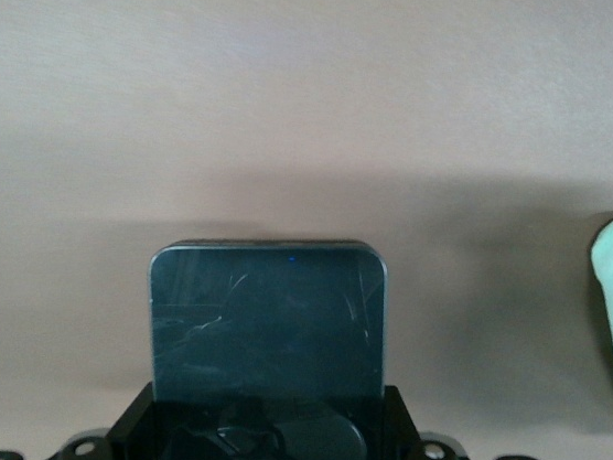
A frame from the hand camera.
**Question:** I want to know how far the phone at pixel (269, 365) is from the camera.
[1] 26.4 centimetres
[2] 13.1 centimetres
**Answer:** [2] 13.1 centimetres

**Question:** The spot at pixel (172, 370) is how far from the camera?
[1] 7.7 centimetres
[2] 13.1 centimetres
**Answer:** [2] 13.1 centimetres

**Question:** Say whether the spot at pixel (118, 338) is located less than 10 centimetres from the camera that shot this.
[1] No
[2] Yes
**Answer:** [1] No

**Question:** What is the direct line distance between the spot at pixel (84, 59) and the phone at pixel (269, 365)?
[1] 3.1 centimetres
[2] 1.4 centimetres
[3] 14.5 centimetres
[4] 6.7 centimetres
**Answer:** [3] 14.5 centimetres

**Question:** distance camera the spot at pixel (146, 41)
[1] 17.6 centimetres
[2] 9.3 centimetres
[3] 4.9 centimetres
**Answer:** [1] 17.6 centimetres

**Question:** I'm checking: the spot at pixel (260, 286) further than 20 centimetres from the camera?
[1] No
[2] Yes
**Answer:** [1] No

